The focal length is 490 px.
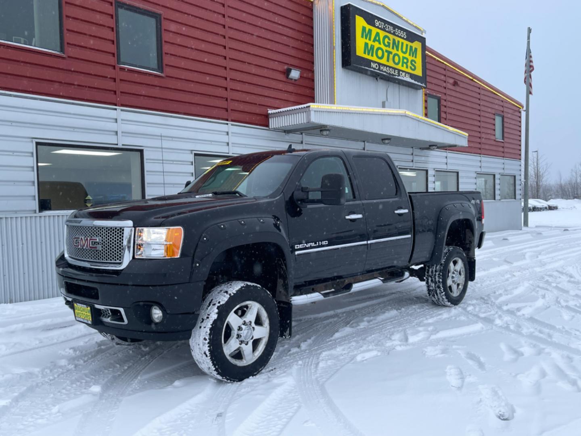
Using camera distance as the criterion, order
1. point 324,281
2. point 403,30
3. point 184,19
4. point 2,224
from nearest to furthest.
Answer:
point 324,281 < point 2,224 < point 184,19 < point 403,30

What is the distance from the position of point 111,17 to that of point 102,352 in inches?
256

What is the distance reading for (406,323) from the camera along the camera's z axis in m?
5.74

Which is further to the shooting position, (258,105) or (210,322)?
(258,105)

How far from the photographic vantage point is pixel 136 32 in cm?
937

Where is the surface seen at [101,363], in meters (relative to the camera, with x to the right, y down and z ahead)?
(-1.77, 1.37, 4.57)

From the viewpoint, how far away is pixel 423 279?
21.9 feet

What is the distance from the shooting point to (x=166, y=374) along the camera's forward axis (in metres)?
4.29

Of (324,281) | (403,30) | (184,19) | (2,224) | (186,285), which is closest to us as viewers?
(186,285)

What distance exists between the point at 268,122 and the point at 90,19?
4453 millimetres

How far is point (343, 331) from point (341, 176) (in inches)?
77.5

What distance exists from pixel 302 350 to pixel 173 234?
1938 millimetres

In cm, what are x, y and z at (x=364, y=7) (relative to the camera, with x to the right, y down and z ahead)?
(204, -580, 1336)

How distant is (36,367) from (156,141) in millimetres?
5779

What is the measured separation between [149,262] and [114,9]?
6960 millimetres

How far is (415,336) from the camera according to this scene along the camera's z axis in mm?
5148

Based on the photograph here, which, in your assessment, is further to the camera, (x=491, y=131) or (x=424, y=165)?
(x=491, y=131)

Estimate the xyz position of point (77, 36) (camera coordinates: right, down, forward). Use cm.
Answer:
(-366, -311, 834)

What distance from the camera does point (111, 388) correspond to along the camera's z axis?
13.0ft

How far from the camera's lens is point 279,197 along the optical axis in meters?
4.48

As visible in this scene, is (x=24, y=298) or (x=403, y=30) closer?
(x=24, y=298)

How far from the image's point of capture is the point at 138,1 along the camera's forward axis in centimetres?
924

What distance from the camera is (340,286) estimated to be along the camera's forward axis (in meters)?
5.12
